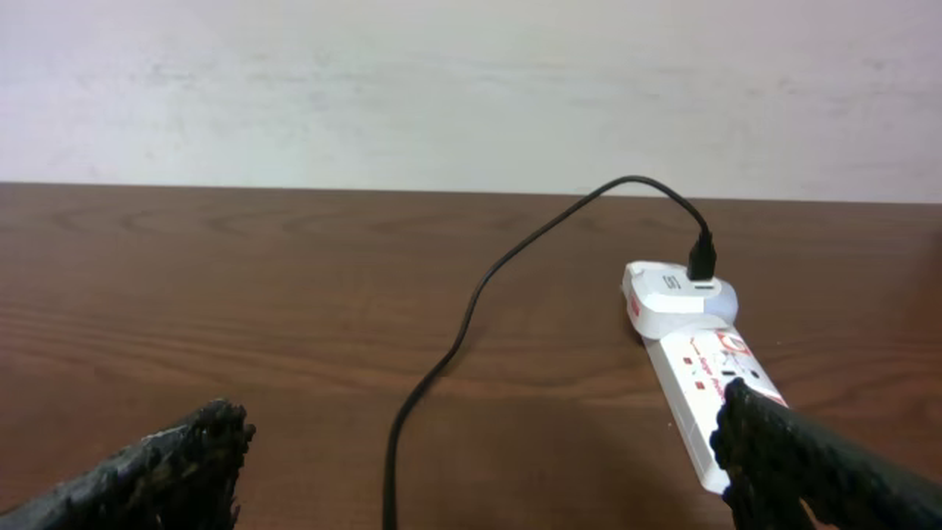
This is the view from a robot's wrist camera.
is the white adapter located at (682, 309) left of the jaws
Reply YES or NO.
NO

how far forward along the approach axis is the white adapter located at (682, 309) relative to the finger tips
21.1 cm ahead.

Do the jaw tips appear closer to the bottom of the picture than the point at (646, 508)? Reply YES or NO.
NO.

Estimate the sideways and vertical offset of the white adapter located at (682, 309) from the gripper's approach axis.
It's 14.6 cm right and 9.3 cm down.

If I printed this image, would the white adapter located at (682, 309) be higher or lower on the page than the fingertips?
The white adapter located at (682, 309) is higher in the image.

